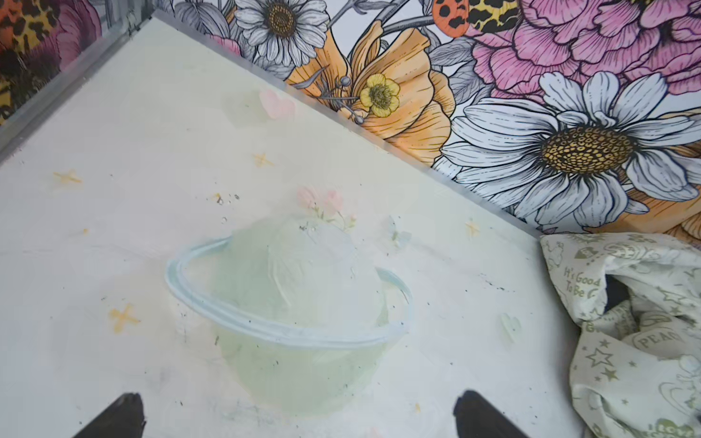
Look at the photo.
1. Check: the spot at (622, 116) nearer than 25 centimeters to camera? Reply YES or NO.
NO
2. Estimate the distance from the camera to the spot at (588, 203). Reply in plain English.
Maybe 57.2 centimeters.
3. Work out how far the spot at (588, 203) is from the spot at (546, 364). Reply in plain English.
That's roughly 25.7 centimeters.
4. How big is the depth gap between the spot at (590, 331) and the spot at (14, 74)? Reply in plain English.
Around 18.7 centimeters deeper.
5. Please report the distance between the lens and the spot at (397, 389). Reply in plain English.
Around 33.8 centimeters.
6. Is the spot at (546, 364) nearer the camera than the spot at (453, 175) is? Reply YES or NO.
YES
7. What is the distance between the spot at (622, 116) and the spot at (590, 331), measured point to point? Reply in plain English.
Straight line: 25.6 centimeters.
